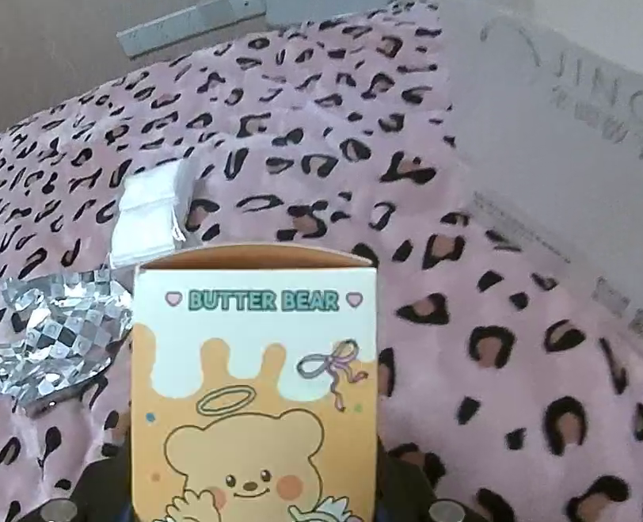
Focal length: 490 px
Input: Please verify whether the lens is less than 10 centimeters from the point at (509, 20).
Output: No
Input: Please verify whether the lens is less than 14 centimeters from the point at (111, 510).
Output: Yes
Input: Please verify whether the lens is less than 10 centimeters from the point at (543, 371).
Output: No
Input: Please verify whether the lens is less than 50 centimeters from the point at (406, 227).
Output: Yes
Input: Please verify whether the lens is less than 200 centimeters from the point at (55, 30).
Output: Yes
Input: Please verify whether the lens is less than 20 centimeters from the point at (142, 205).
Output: No
